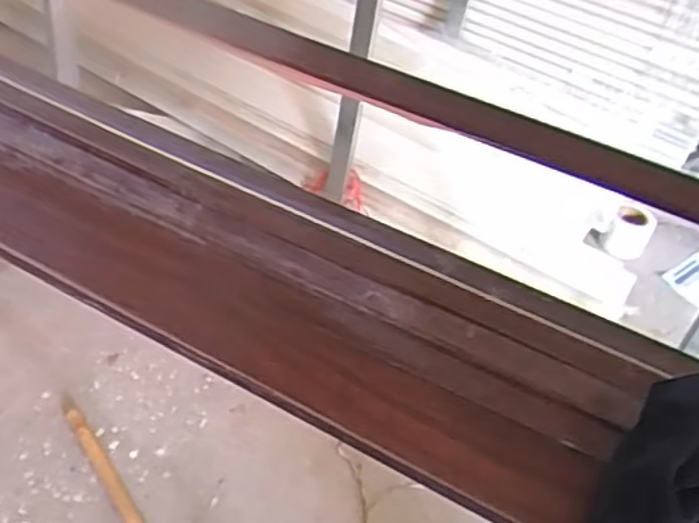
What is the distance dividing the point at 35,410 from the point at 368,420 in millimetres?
1230

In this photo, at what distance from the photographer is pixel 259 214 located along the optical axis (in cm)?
44.7

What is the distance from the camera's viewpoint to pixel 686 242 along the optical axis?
1.796 metres

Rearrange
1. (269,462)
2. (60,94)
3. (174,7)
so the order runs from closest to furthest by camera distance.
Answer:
(60,94) < (269,462) < (174,7)

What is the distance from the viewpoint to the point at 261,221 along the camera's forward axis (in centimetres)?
44.3

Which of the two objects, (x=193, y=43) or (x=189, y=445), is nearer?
(x=189, y=445)

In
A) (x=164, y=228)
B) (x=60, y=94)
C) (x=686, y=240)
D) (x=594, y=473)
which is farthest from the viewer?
(x=686, y=240)

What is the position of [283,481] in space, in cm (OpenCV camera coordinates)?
(-11.8, 39.4, 133.7)

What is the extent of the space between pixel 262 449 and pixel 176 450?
16.1cm

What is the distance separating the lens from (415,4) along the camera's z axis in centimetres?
195.2

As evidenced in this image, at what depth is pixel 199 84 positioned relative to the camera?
1.997m

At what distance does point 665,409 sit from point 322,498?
1.106 m

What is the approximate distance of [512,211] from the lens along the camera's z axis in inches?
69.16

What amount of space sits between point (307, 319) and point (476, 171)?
1.386 m

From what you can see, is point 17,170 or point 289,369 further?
point 17,170

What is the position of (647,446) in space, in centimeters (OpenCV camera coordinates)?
(11.7, 7.3, 29.3)

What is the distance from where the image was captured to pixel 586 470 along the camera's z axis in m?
0.327

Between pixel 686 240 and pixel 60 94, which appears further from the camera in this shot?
pixel 686 240

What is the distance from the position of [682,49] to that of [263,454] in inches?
46.71

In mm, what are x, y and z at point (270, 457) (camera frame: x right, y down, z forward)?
(-144, 358, 1363)

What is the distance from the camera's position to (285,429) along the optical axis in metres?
1.390

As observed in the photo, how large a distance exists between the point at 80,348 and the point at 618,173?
1247 millimetres

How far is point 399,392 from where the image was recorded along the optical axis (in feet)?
1.162
